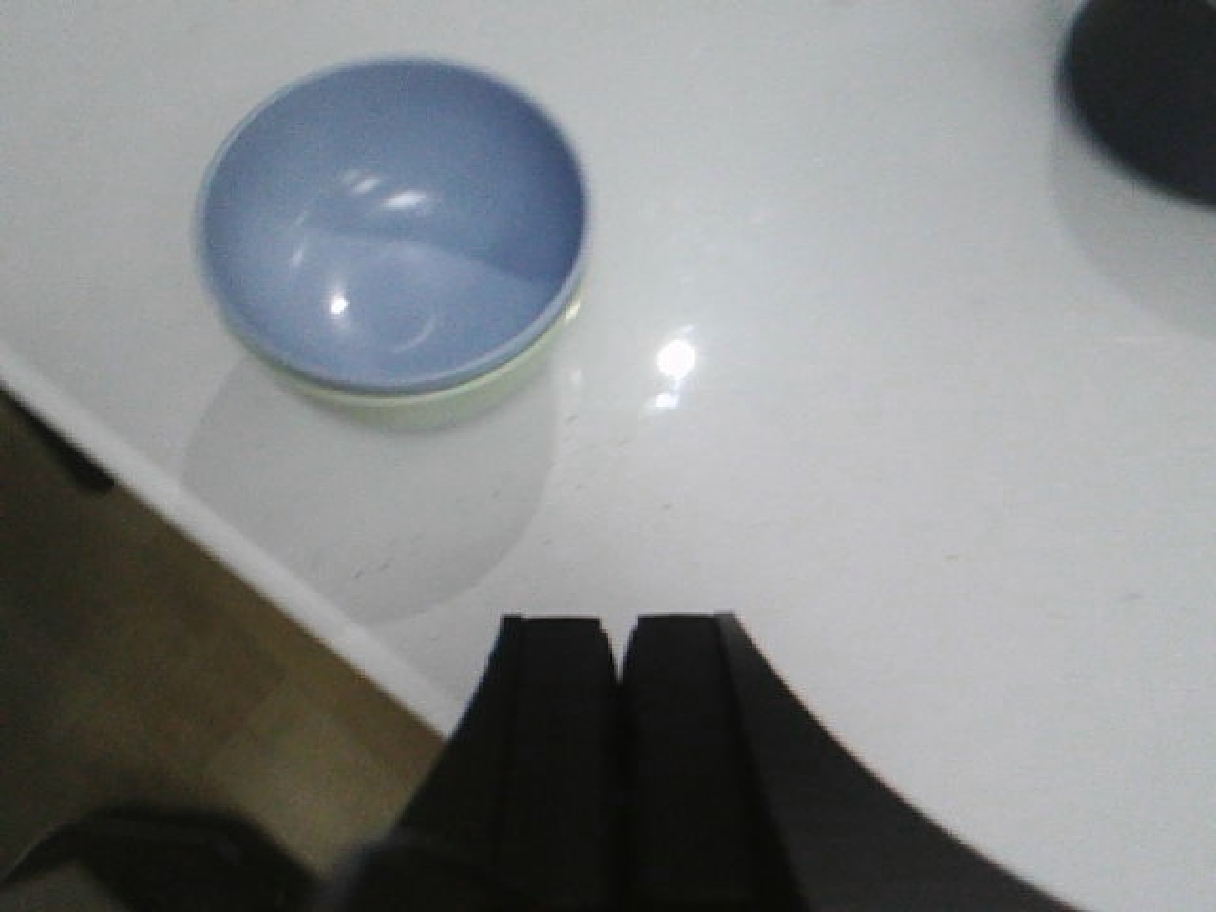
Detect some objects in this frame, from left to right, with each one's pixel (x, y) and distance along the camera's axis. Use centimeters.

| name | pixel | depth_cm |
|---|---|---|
| blue bowl | [398, 227] | 38.3 |
| black round object | [1140, 75] | 42.2 |

